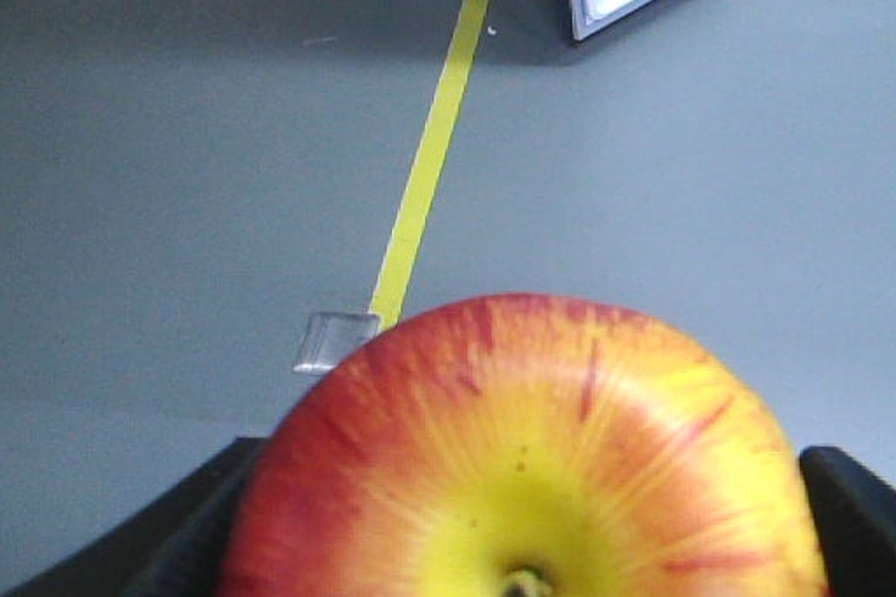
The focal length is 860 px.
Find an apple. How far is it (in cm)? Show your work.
Location: (527, 522)
Edge pixels: (237, 515), (809, 515)
Apparent span = 809 - 237 = 572 px
Actual span ≈ 6.6 cm
Distance from the camera = focal length * actual span / apparent span = 860 * 6.6 / 572 = 9.9 cm
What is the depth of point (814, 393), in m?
1.21
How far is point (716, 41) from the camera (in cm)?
158.2
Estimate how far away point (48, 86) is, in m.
1.82
